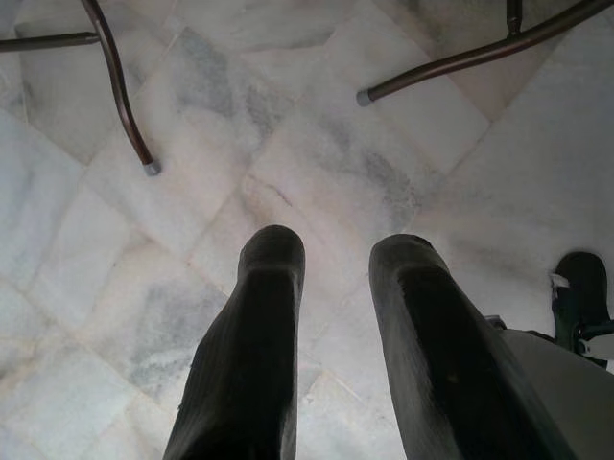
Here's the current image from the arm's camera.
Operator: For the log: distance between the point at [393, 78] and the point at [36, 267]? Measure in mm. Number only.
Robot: 758
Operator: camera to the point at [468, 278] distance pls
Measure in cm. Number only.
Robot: 63.1
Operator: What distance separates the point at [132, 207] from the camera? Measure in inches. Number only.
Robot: 28.9
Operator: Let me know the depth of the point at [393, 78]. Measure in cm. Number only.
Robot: 60.5
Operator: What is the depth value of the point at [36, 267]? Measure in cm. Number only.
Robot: 77.3
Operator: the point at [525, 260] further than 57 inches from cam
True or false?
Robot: False.
